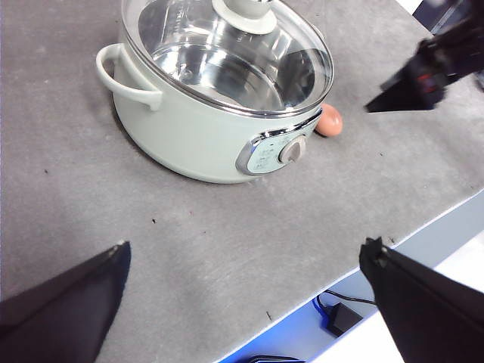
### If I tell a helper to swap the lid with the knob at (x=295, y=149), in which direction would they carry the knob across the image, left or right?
left

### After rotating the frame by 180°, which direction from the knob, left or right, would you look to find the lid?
right

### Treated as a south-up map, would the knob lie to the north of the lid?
yes

